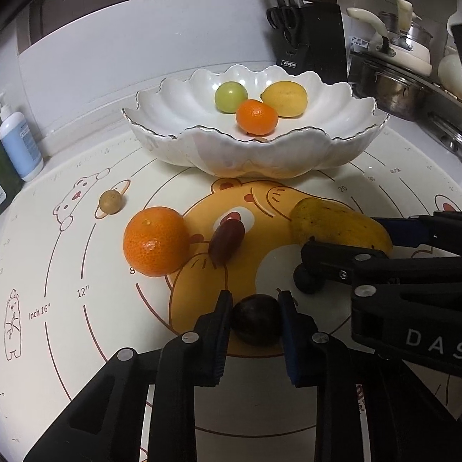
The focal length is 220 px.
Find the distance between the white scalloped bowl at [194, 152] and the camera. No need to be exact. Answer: Roughly 13cm from the viewpoint.
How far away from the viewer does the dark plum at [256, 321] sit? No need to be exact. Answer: Around 10cm.
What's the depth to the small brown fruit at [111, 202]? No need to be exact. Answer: I'd say 16cm.
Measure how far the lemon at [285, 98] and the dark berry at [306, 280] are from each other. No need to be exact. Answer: Best guess: 23cm.
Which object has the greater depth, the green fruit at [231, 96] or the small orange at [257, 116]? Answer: It's the green fruit.
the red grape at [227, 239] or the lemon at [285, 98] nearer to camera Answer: The red grape sits closer.
